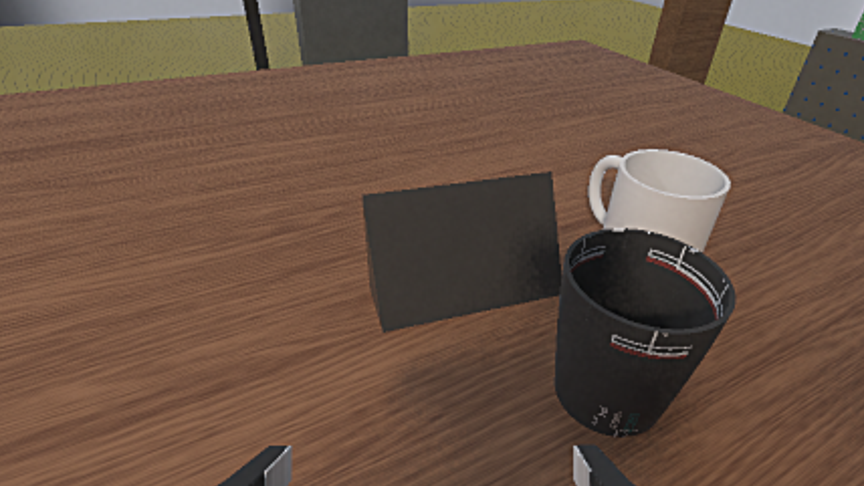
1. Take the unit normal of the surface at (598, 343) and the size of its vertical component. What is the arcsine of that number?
around 5 degrees
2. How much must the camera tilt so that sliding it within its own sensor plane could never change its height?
around 55 degrees
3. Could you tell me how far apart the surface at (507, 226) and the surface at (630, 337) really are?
around 0.148 metres
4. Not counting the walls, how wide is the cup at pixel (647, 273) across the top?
around 0.077 metres
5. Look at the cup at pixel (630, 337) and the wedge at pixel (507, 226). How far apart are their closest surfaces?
around 0.054 metres
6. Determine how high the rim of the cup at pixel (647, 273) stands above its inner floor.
around 0.089 metres
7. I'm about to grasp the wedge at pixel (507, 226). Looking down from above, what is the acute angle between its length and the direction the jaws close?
around 19 degrees
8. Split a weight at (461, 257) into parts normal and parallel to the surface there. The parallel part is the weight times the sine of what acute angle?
around 60 degrees
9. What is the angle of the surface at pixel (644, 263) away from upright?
around 4 degrees
